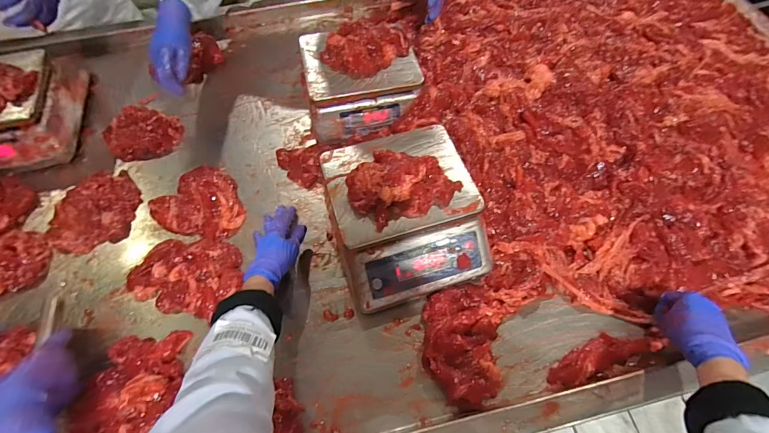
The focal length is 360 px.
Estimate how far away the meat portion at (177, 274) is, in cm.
59.9
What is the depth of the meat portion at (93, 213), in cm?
67.1
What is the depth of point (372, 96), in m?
0.682
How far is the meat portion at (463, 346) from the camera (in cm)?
53.1
